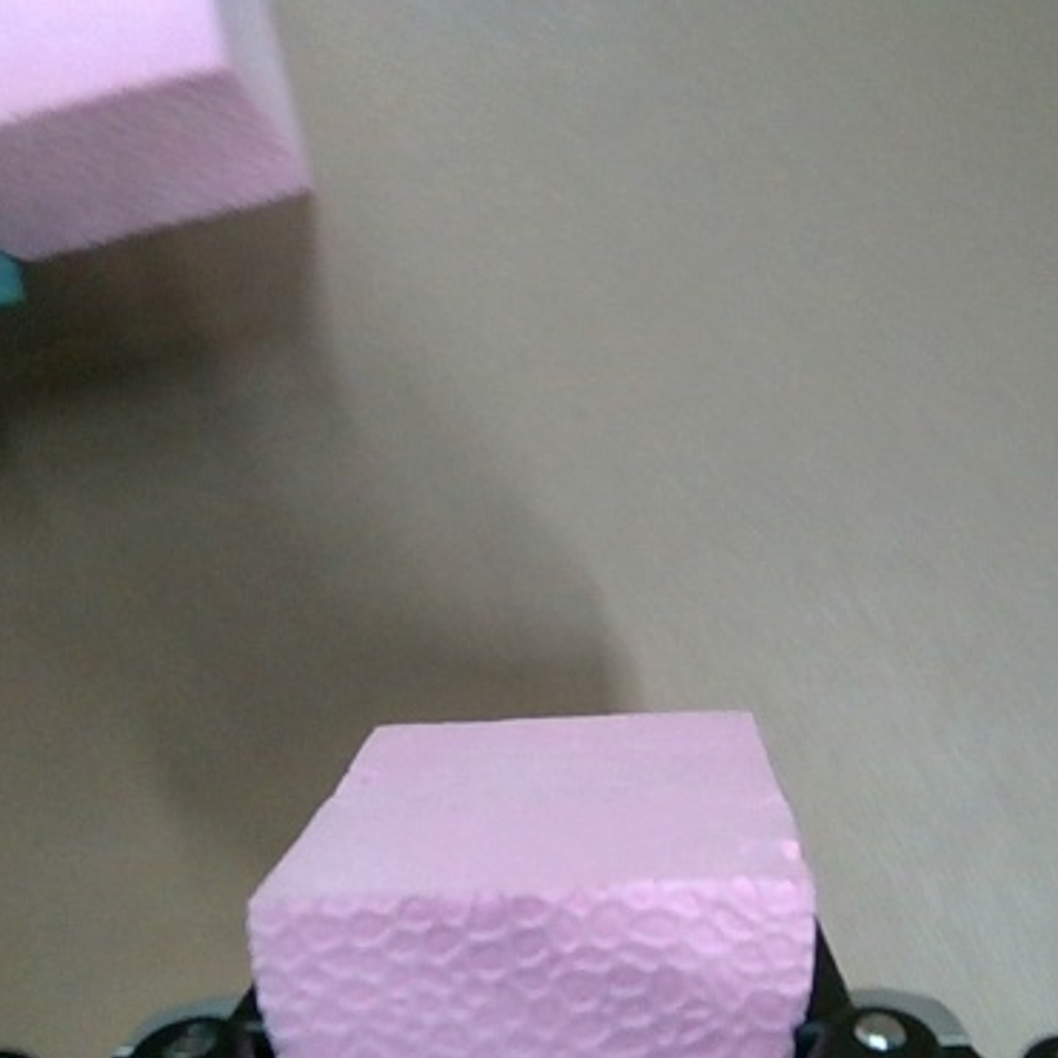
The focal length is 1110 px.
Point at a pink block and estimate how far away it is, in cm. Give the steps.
Pixel: (531, 942)
Opposite edges: (255, 959), (811, 959)
Size in pixels = 811 - 255 = 556 px
Real size ≈ 5.5 cm
Depth = focal length · real size / size in pixels = 1110 · 5.5 / 556 = 11.0 cm
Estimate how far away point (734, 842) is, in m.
0.117
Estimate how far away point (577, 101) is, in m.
0.226
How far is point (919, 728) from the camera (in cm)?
22.6
